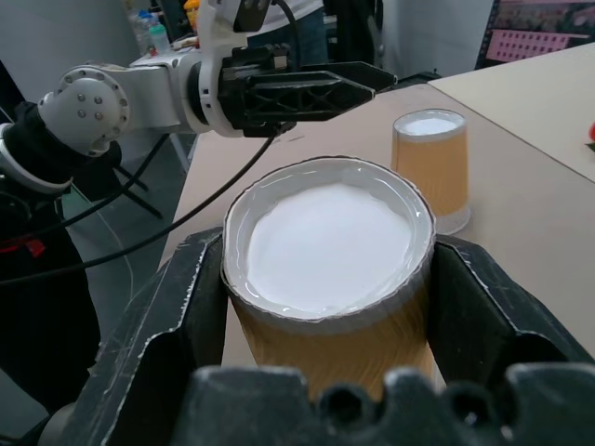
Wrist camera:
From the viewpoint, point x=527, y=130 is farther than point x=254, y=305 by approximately 0.340 m.
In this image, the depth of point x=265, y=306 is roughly 0.077 m.
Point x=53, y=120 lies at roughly 0.261 m from the camera.
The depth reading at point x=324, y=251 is 0.090 m.
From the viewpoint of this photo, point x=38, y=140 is 0.267 m away.
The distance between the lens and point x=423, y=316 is 0.085 m.
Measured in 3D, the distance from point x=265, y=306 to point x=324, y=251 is 0.022 m.
